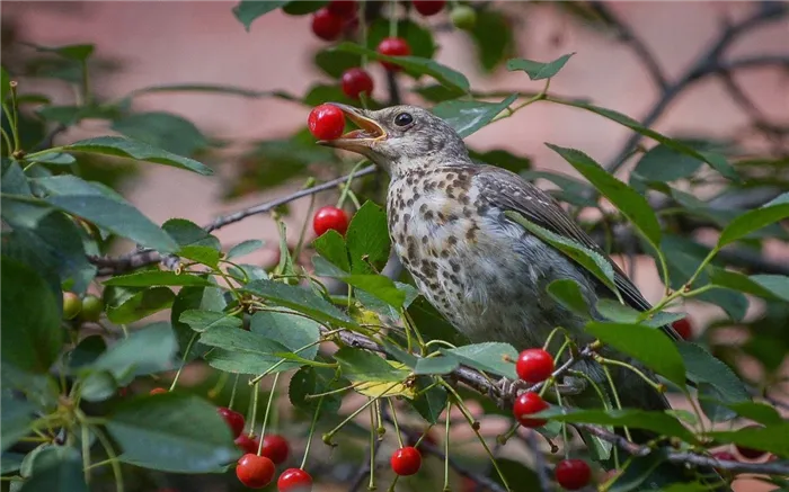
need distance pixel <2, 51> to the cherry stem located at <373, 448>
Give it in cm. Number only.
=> 45.8
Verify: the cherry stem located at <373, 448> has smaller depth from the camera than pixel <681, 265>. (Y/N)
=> Y
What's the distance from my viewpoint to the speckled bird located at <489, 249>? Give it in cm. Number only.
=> 82.7
